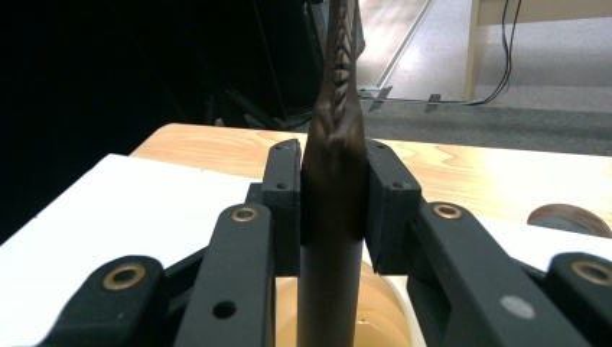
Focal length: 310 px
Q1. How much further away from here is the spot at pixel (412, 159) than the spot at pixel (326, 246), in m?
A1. 0.234

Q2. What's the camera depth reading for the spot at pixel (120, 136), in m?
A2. 1.082

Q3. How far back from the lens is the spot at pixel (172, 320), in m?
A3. 0.065

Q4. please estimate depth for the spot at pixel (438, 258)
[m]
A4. 0.064

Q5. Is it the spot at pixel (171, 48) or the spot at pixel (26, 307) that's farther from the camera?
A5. spot at pixel (171, 48)

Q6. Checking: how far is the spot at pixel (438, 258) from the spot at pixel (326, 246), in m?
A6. 0.035

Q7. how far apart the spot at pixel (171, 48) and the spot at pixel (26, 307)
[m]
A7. 1.099

